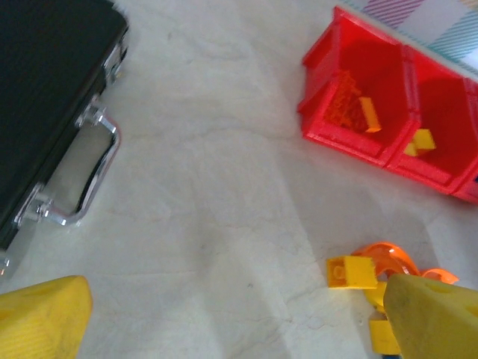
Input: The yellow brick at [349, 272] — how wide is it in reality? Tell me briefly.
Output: roughly 32 mm
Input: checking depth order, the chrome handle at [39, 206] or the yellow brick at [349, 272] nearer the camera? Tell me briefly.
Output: The chrome handle is nearer the lens.
